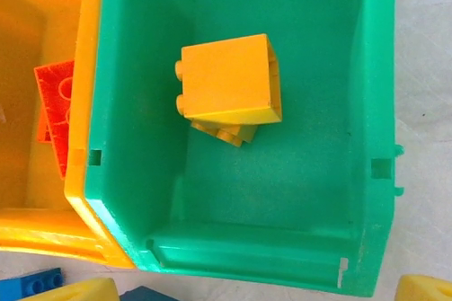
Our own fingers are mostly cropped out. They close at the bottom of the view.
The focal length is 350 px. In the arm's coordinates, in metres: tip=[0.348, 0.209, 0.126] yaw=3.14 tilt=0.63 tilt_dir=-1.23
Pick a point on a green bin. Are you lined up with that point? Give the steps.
Green bin: at (291, 209)
Going straight down, the gripper lands at: (291, 258)
Gap right in the image ≈ -0.005 m
Gap up in the image ≈ 0.021 m
Image right, in the arm's axes = (cos(yaw), sin(yaw)) = (cos(3.14), sin(3.14)) = (-1.000, 0.002)
Image up, in the arm's axes = (-sin(yaw), cos(yaw)) = (-0.002, -1.000)
Move = gap right · image right + gap up · image up = -0.005 · (-1.000, 0.002) + 0.021 · (-0.002, -1.000) = (0.005, -0.021) m
Target = tip + move = (0.348, 0.209) + (0.005, -0.021) = (0.353, 0.188) m
Distance to move = √(0.005² + (-0.021)²) = 0.022 m
Lined up (within 0.02 m)? 0.022 ≥ 0.02, so no
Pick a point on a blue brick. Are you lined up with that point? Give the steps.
Blue brick: at (15, 288)
Going straight down, the gripper lands at: (291, 258)
Gap right in the image ≈ -0.172 m
Gap up in the image ≈ -0.024 m
Image right, in the arm's axes = (cos(yaw), sin(yaw)) = (cos(3.14), sin(3.14)) = (-1.000, 0.002)
Image up, in the arm's axes = (-sin(yaw), cos(yaw)) = (-0.002, -1.000)
Move = gap right · image right + gap up · image up = -0.172 · (-1.000, 0.002) + (-0.024) · (-0.002, -1.000) = (0.172, 0.024) m
Target = tip + move = (0.348, 0.209) + (0.172, 0.024) = (0.520, 0.233) m
Distance to move = √(0.172² + 0.024²) = 0.174 m
Lined up (within 0.02 m)? 0.174 ≥ 0.02, so no
